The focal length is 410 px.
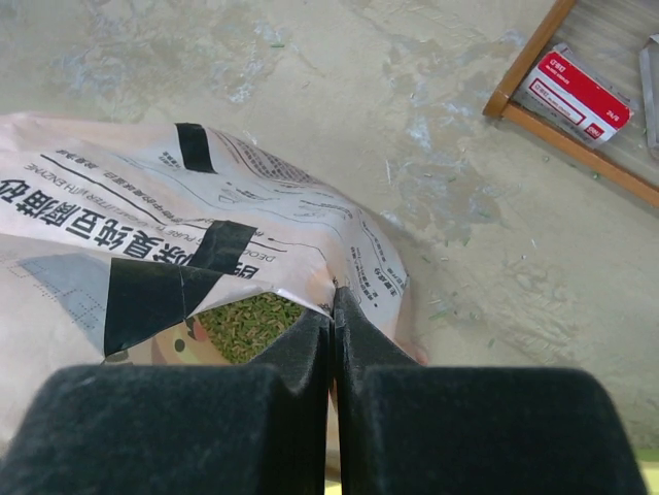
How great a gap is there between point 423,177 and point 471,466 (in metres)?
0.306

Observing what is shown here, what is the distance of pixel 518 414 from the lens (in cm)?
3.3

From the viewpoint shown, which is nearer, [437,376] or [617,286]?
[437,376]

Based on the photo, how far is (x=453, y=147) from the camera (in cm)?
31.7

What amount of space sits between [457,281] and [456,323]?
0.033m

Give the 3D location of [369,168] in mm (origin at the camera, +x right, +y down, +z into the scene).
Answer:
(27, -68, 329)

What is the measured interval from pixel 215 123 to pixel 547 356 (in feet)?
1.084

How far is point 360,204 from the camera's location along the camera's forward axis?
0.328 m

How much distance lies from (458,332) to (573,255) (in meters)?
0.102

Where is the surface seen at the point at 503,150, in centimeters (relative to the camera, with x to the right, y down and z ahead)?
(12.8, -7.9, 31.0)

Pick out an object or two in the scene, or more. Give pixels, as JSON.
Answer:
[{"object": "clean litter", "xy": [248, 325]}]

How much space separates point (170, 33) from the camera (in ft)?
1.200

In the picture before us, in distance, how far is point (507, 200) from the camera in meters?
0.308

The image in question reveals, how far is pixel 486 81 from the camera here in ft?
1.029

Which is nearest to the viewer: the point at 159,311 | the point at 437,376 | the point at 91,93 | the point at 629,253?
the point at 437,376

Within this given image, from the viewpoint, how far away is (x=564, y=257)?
0.300 meters

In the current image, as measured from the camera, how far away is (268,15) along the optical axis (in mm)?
349

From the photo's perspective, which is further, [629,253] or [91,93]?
[91,93]
